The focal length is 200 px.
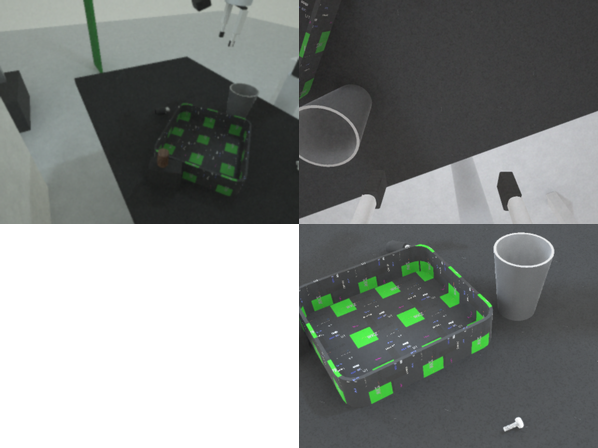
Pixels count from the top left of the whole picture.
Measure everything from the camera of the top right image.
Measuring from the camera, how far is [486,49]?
292 mm

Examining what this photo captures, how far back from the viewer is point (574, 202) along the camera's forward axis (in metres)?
1.43

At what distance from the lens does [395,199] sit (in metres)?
1.26

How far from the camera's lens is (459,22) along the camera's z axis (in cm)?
27.2

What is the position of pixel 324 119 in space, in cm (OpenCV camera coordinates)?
(-17.1, 1.1, 26.9)

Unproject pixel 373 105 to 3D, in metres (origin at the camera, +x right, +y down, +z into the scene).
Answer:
(-0.119, -0.010, 0.312)

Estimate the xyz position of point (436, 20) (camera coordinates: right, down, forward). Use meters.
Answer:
(-0.016, -0.124, 0.268)

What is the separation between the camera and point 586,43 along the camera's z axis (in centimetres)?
30.3

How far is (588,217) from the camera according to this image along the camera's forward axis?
151.3 cm

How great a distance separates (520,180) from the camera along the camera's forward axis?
1.29 meters

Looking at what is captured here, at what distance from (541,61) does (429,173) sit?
101.9 centimetres

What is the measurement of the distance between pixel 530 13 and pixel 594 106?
202mm

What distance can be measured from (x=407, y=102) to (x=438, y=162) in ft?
0.43

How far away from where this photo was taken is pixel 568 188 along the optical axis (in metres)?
1.36

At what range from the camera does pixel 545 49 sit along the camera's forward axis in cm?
30.1

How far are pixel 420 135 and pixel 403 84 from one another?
0.09 metres
